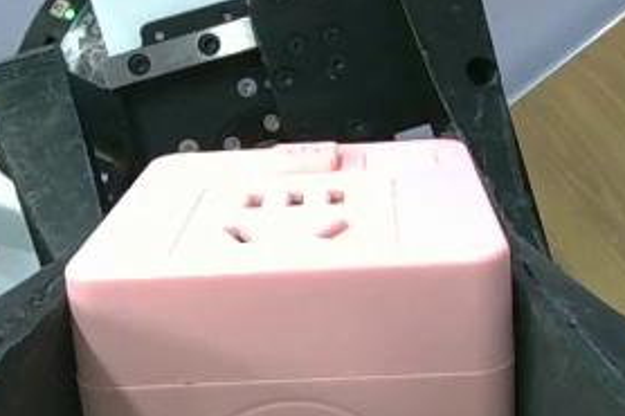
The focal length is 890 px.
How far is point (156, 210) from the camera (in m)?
0.131
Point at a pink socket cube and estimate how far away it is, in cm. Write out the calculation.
Position in the image: (293, 309)
Edges: (82, 398), (512, 386)
Span in the image = √((512 − 82)² + (398 − 386)²) = 430 px
Actual span ≈ 5.5 cm
Distance = focal length × actual span ÷ span in the image = 890 × 5.5 ÷ 430 = 11.4 cm
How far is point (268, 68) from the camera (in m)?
0.242
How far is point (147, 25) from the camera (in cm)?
25.0
